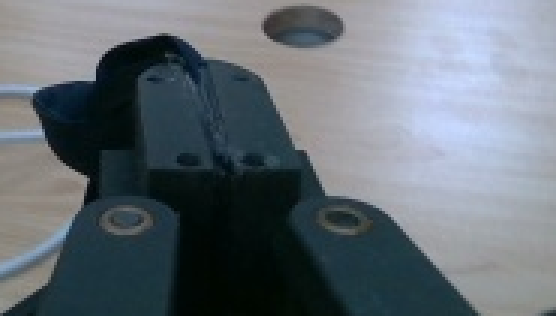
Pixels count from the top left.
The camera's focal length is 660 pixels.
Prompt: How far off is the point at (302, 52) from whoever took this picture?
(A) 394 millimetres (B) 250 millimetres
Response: (A)

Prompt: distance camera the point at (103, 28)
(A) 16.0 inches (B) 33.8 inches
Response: (A)

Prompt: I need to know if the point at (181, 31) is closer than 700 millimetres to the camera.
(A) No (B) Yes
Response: (B)

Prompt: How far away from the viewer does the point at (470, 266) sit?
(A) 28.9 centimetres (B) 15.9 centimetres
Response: (A)

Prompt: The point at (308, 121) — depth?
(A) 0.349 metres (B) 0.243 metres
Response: (A)

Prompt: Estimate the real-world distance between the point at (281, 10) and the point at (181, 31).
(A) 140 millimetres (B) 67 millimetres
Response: (B)

